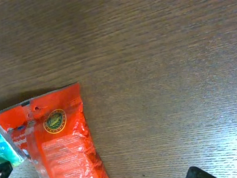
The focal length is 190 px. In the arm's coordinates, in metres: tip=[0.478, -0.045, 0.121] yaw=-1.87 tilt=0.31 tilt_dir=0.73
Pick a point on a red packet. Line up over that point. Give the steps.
Red packet: pixel (64, 154)
Going straight down, the gripper lands at: (123, 107)
Gap right in the image ~ -0.057 m
Gap up in the image ~ -0.048 m
Image right, in the arm's axes = (cos(yaw), sin(yaw)) = (cos(-1.87), sin(-1.87)) = (-0.295, -0.956)
Image up, in the arm's axes = (-sin(yaw), cos(yaw)) = (0.956, -0.295)
Move = gap right * image right + gap up * image up = -0.057 * (-0.295, -0.956) + (-0.048) * (0.956, -0.295) = (-0.029, 0.069) m
New position = tip + move = (0.478, -0.045) + (-0.029, 0.069) = (0.449, 0.024) m
Distance to move = sqrt((-0.029)**2 + 0.069**2) = 0.075 m
Lined up before the move (within 0.02 m)? 0.075 >= 0.02, so no
